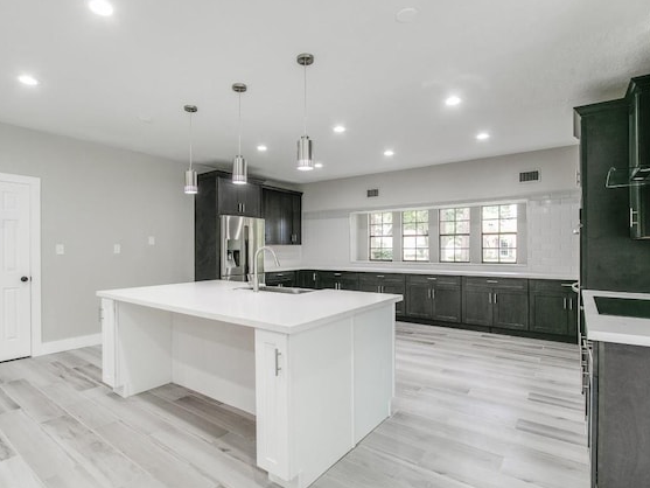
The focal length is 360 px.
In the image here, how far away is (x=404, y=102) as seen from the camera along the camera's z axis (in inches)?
132

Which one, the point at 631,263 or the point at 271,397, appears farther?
the point at 631,263

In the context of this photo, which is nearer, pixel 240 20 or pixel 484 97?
pixel 240 20

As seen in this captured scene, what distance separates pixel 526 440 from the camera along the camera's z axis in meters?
2.38

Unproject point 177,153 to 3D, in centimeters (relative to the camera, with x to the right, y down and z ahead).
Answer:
(-210, -129, 508)

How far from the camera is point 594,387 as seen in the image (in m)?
1.76

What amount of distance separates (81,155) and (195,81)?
256cm

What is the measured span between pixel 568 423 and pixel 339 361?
182cm

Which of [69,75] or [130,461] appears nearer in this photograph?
[130,461]

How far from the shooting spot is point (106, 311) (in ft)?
10.1

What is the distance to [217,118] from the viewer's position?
12.2 feet

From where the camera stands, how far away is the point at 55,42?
2323 millimetres

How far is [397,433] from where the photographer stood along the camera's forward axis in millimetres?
2477

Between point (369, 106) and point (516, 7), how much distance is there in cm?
156

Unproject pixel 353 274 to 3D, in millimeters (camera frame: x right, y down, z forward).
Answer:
(501, 556, 6486)

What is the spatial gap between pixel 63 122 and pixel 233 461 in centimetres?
383

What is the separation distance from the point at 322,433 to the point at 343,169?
16.0ft

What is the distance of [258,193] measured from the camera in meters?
6.29

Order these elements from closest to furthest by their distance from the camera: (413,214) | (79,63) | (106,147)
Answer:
(79,63) → (106,147) → (413,214)

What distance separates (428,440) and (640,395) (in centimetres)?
129

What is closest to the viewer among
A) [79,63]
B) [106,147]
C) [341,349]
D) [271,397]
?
[271,397]

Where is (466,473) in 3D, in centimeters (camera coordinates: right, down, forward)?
(80, 129, 204)

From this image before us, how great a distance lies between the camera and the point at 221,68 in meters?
2.69
